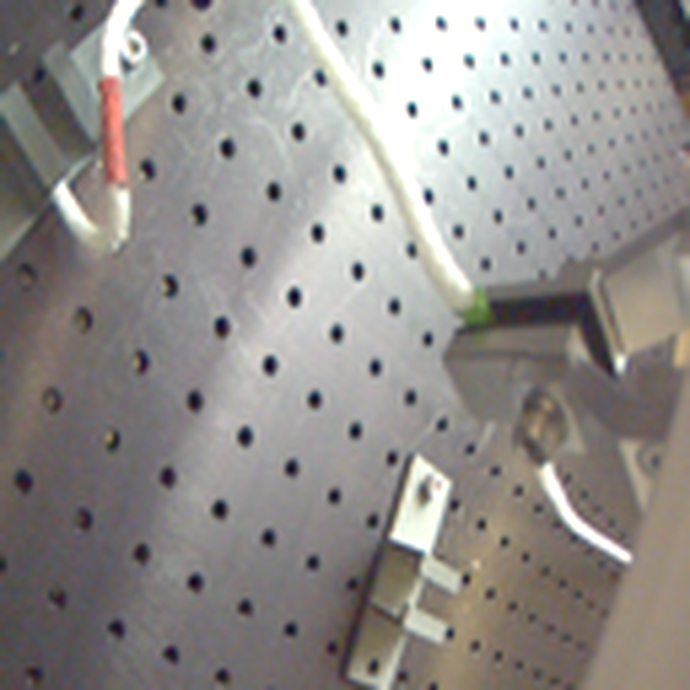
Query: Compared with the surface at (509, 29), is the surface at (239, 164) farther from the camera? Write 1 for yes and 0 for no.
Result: 0
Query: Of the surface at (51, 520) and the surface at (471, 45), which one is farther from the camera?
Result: The surface at (471, 45)
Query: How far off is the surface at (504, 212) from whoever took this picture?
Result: 12.6 in
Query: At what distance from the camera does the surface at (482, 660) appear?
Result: 12.3 in
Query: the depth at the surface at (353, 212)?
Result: 10.2 in
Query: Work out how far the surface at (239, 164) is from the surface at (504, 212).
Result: 6.5 in
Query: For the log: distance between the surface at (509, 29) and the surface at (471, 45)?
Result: 1.7 in
